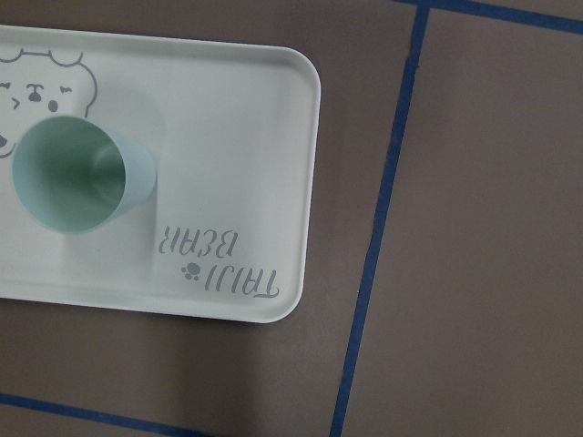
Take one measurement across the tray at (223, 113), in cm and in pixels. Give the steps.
Physical span: about 22.5 cm
Opposite edges: (140, 311), (162, 38)
Span in the image = sqrt((162 - 140)^2 + (311 - 38)^2) = 274 px
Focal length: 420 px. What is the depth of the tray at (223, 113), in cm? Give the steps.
Depth = focal length * physical span / span in the image = 420 * 22.5 / 274 = 34.5 cm
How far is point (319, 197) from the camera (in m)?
0.350
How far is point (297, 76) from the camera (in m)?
0.337
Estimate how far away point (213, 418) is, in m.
0.376
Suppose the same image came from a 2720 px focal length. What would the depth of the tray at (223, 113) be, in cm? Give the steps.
Depth = focal length * physical span / span in the image = 2720 * 22.5 / 274 = 223.4 cm
